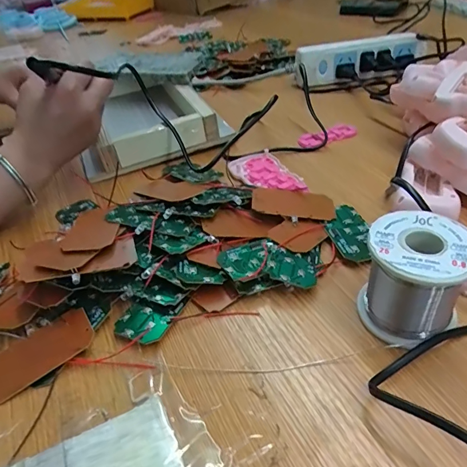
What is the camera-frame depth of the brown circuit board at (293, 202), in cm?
36.6
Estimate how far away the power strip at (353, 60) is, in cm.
61.0
